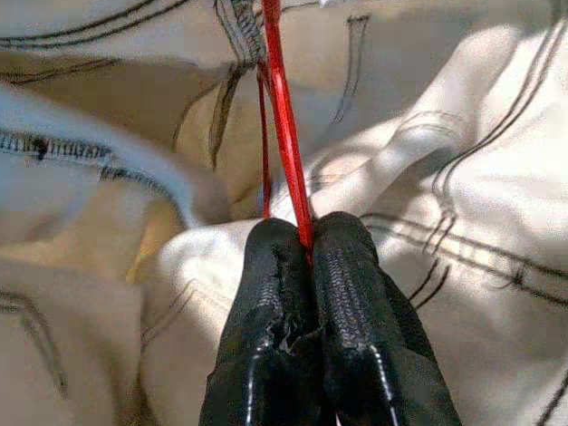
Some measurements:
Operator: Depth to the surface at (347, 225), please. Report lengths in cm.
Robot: Approximately 8.2 cm
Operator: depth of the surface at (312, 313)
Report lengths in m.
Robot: Approximately 0.067 m
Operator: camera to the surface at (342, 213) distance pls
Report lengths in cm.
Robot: Approximately 8.8 cm
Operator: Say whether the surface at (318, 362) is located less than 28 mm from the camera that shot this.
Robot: No
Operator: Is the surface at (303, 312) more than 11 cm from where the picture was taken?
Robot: No
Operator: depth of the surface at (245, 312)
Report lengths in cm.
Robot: Approximately 6.4 cm
